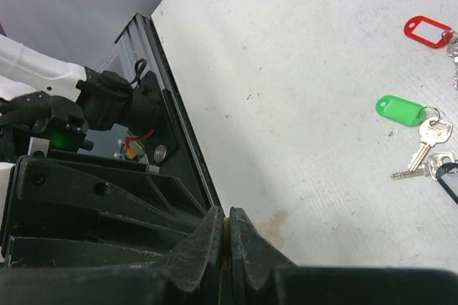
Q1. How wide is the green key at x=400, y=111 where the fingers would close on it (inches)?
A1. It measures about 0.9 in.

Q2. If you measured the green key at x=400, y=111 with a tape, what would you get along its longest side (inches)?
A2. It comes to about 1.9 in.

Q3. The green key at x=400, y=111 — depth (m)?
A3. I'd estimate 0.318 m.

